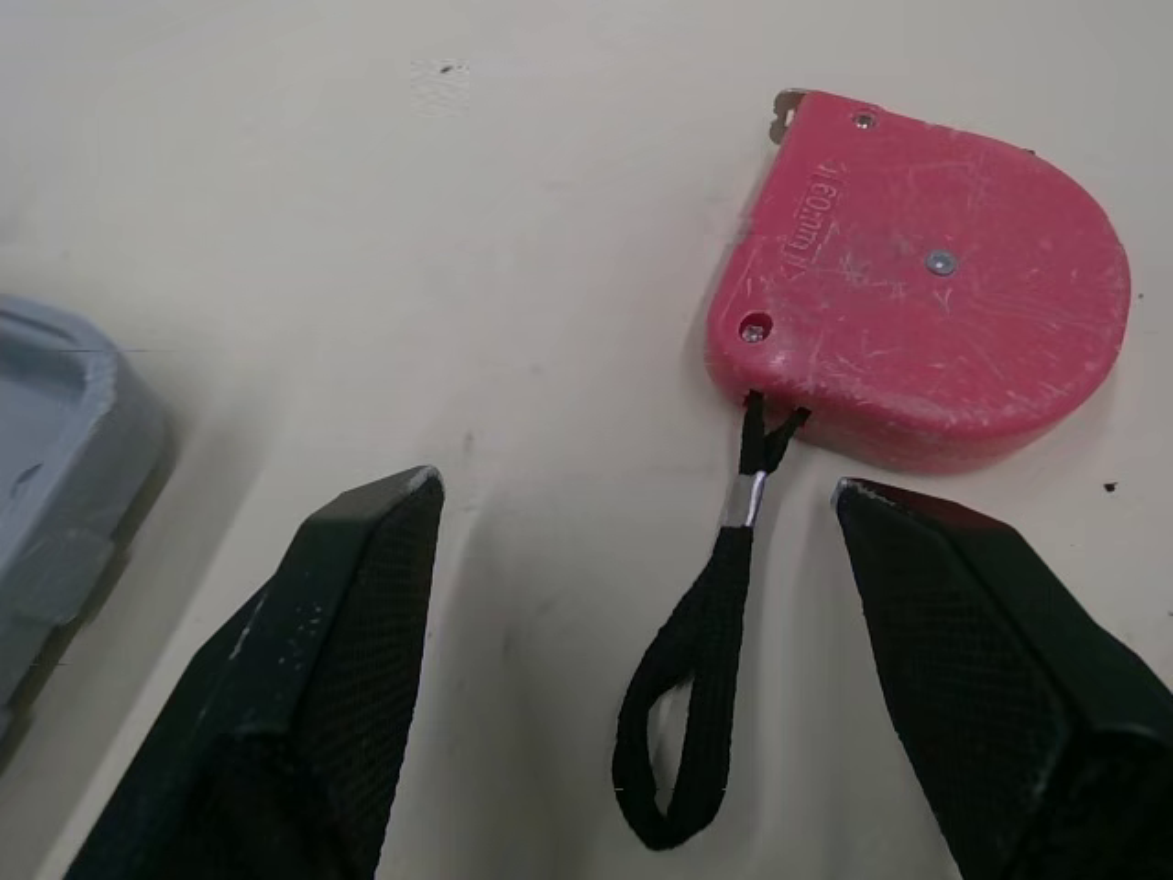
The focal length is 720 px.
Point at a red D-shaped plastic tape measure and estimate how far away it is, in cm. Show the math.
Position in the image: (922, 292)
Opposite edges: (742, 239), (1114, 360)
Span in the image = √((1114 − 742)² + (360 − 239)²) = 391 px
Actual span ≈ 5.7 cm
Depth = focal length × actual span / span in the image = 720 × 5.7 / 391 = 10.5 cm
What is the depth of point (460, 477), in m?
0.116
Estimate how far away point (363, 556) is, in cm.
7.0
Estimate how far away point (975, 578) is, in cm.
6.9
